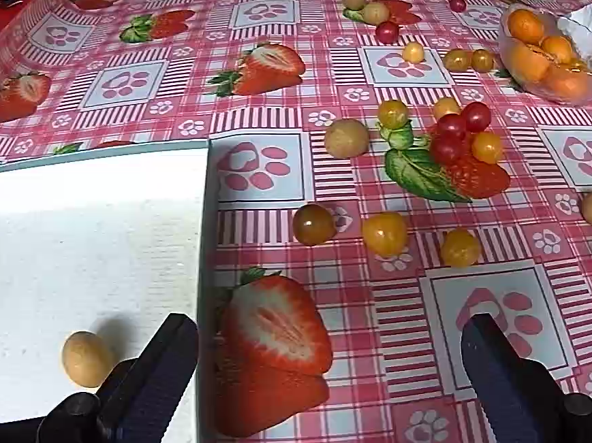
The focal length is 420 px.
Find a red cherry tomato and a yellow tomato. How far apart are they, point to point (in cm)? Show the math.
Red cherry tomato: at (475, 115), depth ≈ 28.4 cm
Yellow tomato: at (384, 231), depth ≈ 21.4 cm
Gap across the image ≈ 10.9 cm
Depth gap = 28.4 - 21.4 = 7.0 cm
Total distance = √(gap across the image² + depth gap²) = √(10.9² + 7.0²) = 13.0 cm
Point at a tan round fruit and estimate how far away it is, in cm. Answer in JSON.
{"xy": [85, 354], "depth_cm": 15.3}
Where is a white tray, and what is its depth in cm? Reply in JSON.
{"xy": [32, 253], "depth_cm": 21.2}
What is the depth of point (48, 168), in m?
0.228
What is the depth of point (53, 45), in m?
0.384
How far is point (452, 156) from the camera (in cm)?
26.2
